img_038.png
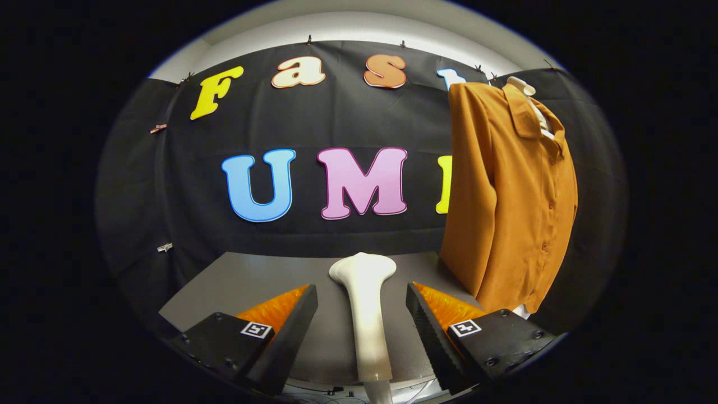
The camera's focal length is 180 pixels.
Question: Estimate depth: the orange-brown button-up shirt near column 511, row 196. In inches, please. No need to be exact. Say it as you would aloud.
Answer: Eight inches.

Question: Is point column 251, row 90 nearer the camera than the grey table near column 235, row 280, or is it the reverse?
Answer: The grey table near column 235, row 280.

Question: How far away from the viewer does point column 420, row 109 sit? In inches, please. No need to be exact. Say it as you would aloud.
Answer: Twenty-eight inches.

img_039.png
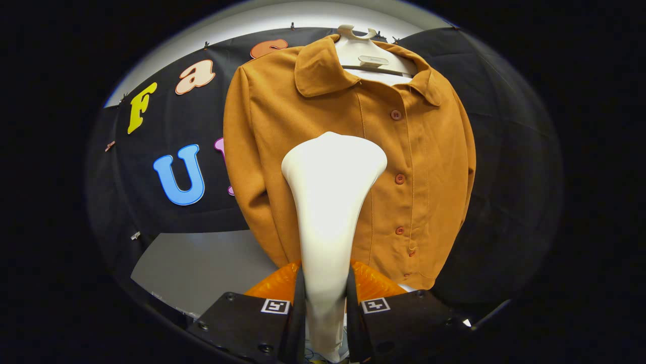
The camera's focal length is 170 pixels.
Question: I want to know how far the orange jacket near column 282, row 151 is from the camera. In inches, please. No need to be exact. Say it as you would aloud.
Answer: Seven inches.

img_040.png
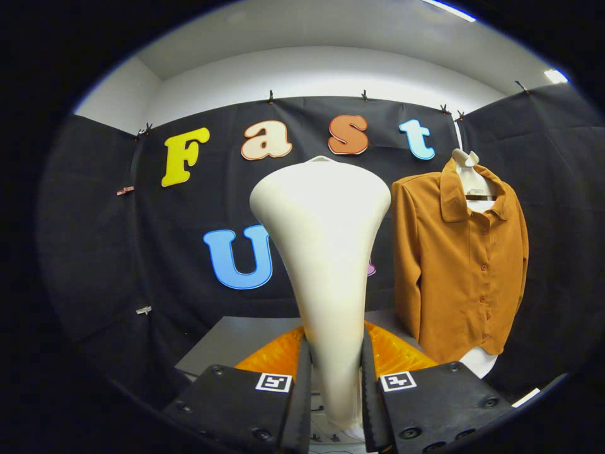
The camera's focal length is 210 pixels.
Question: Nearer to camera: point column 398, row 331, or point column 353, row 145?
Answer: Point column 398, row 331.

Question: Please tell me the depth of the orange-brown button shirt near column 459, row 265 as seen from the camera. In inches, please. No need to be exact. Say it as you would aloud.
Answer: Twelve inches.

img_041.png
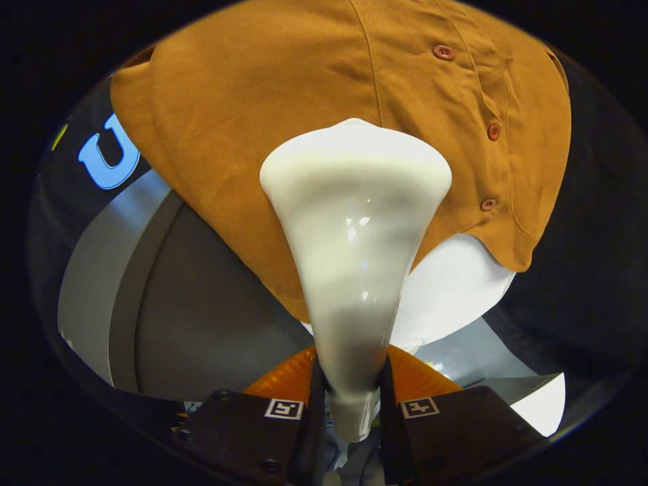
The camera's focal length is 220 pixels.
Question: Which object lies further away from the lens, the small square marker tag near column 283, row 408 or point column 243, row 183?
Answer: Point column 243, row 183.

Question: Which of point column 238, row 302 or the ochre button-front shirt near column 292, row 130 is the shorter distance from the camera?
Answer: The ochre button-front shirt near column 292, row 130.

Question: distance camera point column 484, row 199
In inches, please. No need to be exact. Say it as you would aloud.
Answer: Six inches.

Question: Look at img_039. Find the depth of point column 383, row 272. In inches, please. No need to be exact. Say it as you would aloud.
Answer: Ten inches.

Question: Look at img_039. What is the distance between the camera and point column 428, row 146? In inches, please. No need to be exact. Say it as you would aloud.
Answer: Eight inches.

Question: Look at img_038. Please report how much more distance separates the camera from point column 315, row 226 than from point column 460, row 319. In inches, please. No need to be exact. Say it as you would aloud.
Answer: Twenty-six inches.

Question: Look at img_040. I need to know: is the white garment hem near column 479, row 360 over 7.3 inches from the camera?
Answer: Yes.

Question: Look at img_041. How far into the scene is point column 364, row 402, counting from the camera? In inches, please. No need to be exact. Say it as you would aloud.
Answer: Four inches.

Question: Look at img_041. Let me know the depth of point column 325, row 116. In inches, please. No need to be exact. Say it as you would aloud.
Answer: Four inches.

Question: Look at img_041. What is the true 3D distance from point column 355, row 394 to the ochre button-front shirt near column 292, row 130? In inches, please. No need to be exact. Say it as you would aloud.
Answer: Seven inches.

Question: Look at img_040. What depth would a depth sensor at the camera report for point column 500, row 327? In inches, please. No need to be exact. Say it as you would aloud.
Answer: Ten inches.

